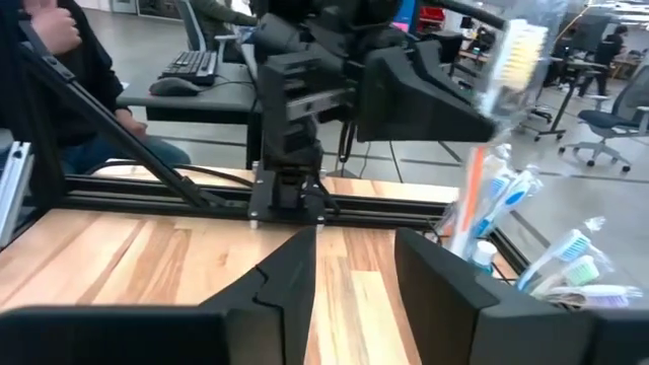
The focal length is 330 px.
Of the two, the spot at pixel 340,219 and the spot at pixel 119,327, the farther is the spot at pixel 340,219.
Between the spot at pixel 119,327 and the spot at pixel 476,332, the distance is 0.055 metres.
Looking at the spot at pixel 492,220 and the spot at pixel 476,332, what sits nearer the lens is the spot at pixel 476,332.
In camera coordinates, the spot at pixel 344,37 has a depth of 0.217 metres.
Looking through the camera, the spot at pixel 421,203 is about 0.638 metres away.
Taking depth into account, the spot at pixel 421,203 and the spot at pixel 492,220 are 0.249 metres apart.
